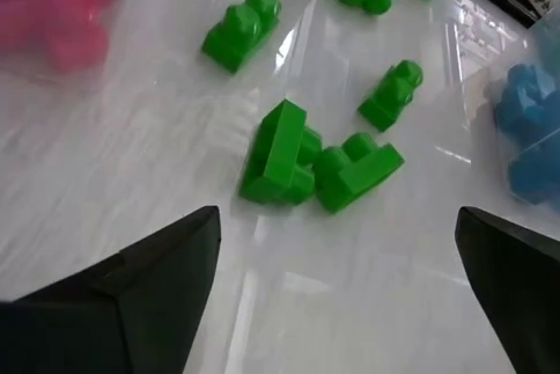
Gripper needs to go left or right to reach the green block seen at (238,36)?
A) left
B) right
A) left
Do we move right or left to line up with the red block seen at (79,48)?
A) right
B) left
B) left
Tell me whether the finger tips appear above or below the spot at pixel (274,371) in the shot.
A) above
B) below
A) above
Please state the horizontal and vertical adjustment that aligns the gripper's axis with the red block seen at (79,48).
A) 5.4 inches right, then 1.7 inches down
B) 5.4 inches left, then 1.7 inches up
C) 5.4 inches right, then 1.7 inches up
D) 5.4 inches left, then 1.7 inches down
B) 5.4 inches left, then 1.7 inches up
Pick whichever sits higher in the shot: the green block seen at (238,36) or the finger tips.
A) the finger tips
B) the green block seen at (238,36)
B) the green block seen at (238,36)
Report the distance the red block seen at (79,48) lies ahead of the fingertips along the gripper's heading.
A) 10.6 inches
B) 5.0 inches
B) 5.0 inches
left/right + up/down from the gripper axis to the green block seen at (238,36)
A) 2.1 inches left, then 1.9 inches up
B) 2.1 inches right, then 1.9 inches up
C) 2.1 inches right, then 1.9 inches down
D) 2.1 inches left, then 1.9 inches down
A) 2.1 inches left, then 1.9 inches up
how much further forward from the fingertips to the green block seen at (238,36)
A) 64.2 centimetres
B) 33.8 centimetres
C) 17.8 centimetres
C) 17.8 centimetres
